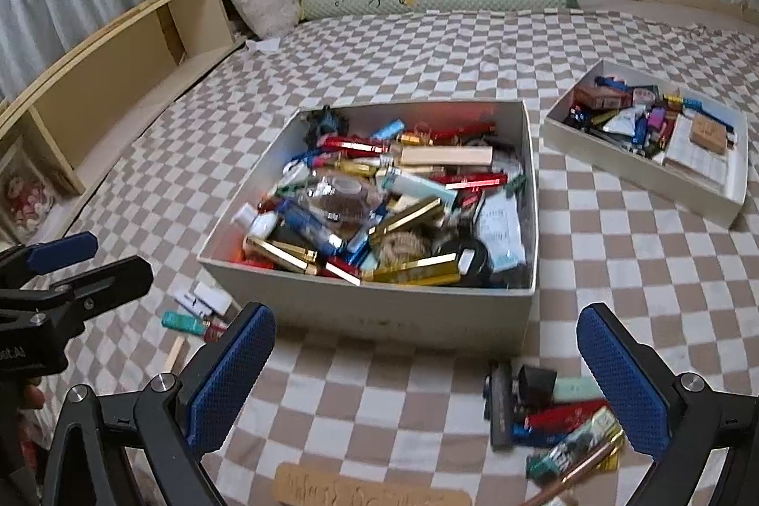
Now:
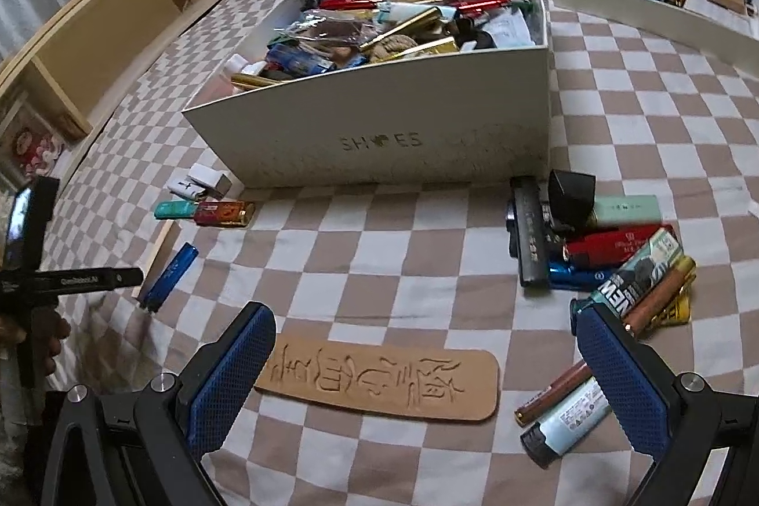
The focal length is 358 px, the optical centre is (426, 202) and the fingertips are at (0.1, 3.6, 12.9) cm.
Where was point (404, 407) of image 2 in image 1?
out of view
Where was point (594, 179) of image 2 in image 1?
[555, 373]
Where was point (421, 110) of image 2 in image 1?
[422, 315]
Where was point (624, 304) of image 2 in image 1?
[565, 463]
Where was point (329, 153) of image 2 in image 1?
[336, 321]
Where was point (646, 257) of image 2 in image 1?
[587, 431]
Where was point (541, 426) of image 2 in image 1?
out of view
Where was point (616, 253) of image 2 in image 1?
[565, 426]
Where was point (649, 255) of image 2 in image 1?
[590, 430]
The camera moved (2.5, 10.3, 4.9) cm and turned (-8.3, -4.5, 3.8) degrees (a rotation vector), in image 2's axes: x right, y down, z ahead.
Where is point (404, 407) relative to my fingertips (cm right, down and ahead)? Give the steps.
In image 1: out of view, so can't triangulate
Estimated depth ≈ 17.8 cm
Right of the camera ≈ -1.2 cm
Down from the camera ≈ 11.6 cm
Offset = (right, down, depth) − fingertips = (-1.2, 11.6, 17.8) − (0.1, 3.6, 12.9) = (-1.3, 8.0, 4.9) cm
Between the fingers? no
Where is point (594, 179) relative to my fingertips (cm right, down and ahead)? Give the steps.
In image 1: (555, 373)
Lens distortion: too large to triangulate
Estimated depth ≈ 19.8 cm
Right of the camera ≈ 10.1 cm
Down from the camera ≈ -1.4 cm
Offset = (right, down, depth) − fingertips = (10.1, -1.4, 19.8) − (0.1, 3.6, 12.9) = (10.0, -5.0, 6.9) cm
Between the fingers? no
